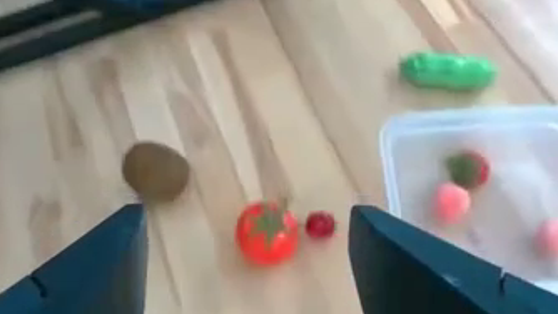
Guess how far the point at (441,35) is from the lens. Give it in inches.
24.1
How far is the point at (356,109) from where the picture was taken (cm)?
57.3
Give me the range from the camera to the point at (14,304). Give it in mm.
63
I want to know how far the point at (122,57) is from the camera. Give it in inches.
24.6
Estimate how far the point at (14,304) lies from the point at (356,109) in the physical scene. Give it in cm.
52.6
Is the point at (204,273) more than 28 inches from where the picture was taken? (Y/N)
N.
